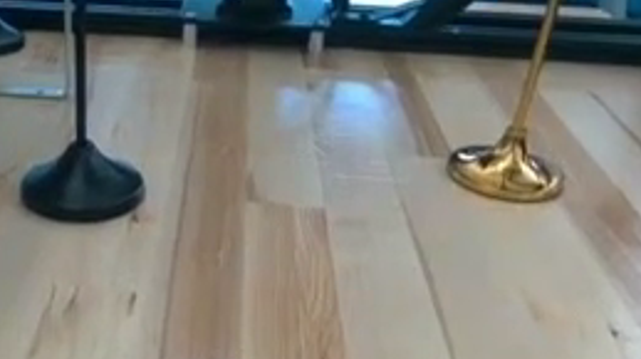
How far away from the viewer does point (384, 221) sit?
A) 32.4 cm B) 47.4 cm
B
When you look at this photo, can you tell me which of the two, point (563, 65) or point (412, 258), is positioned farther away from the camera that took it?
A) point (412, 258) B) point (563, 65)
B
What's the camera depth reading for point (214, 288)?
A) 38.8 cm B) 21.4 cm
A
